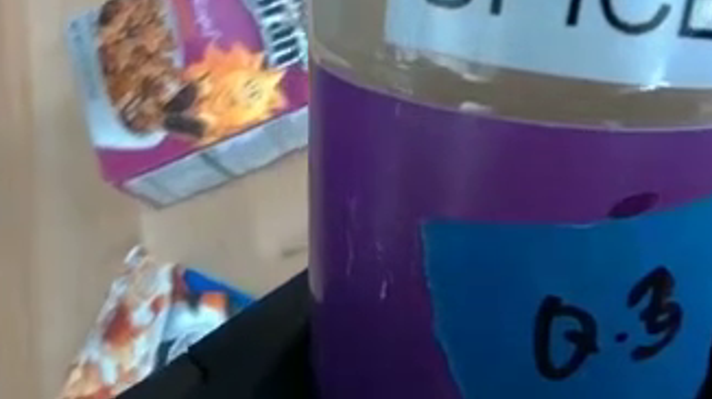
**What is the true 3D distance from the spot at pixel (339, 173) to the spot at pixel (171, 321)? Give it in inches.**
7.7 inches.

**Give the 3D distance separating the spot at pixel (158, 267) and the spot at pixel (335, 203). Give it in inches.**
7.8 inches.

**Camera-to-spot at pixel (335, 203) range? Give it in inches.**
2.5 inches.

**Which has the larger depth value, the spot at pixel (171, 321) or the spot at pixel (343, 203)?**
The spot at pixel (171, 321).

